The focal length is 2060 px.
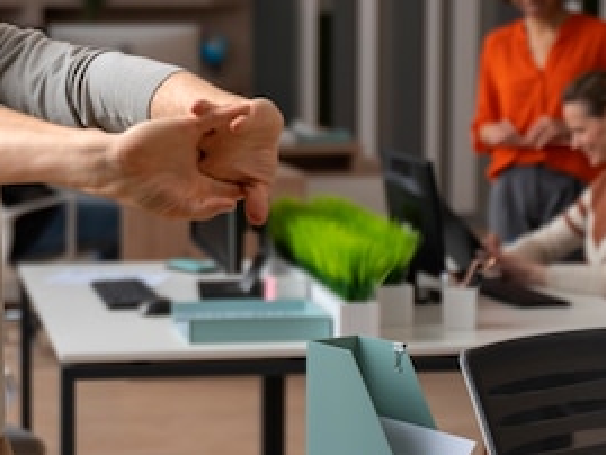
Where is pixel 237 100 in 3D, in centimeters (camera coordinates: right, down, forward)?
(-7, -13, 217)

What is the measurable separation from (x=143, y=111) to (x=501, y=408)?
1386 mm

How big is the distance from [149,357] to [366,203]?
4.40 metres

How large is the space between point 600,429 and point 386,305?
1.07 meters

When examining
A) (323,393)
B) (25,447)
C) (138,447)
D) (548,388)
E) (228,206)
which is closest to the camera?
(228,206)

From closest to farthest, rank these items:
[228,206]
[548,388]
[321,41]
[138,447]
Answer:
[228,206]
[548,388]
[138,447]
[321,41]

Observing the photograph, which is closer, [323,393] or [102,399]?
[323,393]

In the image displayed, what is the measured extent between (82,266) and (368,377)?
9.21ft

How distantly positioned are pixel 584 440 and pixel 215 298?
1.49 metres

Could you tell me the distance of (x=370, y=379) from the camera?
2.87m

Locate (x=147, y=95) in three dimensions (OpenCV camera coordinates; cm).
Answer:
(-18, -15, 240)

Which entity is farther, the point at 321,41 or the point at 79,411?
the point at 321,41

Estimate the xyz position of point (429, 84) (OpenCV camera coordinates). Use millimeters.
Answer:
(732, -832, 12019)

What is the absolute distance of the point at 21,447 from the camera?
15.6 ft

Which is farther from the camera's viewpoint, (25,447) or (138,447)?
(138,447)

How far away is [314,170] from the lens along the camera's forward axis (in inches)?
364

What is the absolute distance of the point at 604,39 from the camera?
6.44m

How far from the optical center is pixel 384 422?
2796 millimetres

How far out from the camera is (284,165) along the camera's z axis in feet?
28.4

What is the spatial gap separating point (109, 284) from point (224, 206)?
320 centimetres

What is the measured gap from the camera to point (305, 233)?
191 inches

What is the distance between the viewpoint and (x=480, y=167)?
12127 mm

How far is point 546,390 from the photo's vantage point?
3.68 metres
